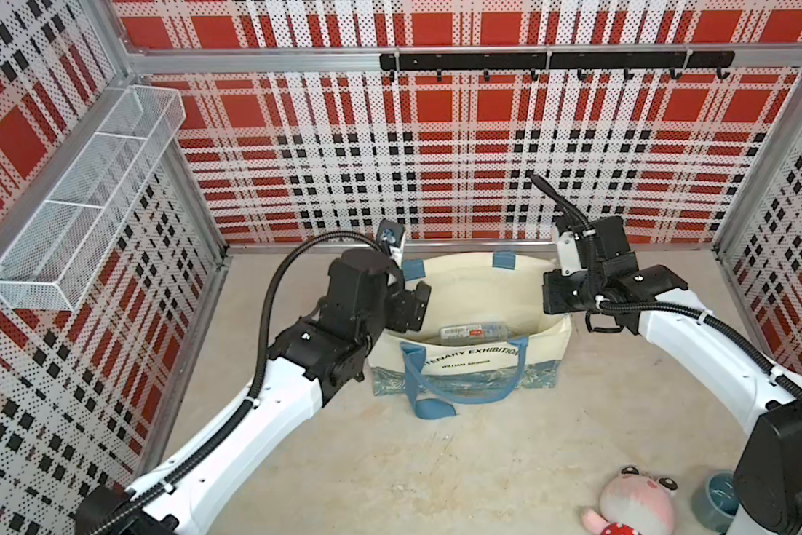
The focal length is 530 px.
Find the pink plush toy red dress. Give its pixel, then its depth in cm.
(633, 521), 78.6 cm
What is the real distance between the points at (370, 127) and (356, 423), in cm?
56.7
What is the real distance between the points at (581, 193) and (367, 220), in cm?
49.3
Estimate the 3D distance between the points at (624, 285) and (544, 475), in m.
0.42
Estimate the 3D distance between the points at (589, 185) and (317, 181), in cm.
59.4
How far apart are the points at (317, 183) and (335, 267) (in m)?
0.64
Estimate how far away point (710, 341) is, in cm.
55.1
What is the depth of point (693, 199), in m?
1.19
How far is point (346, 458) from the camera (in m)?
0.92
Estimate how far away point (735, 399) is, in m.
0.52
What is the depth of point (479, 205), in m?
1.23
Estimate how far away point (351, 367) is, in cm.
57.7
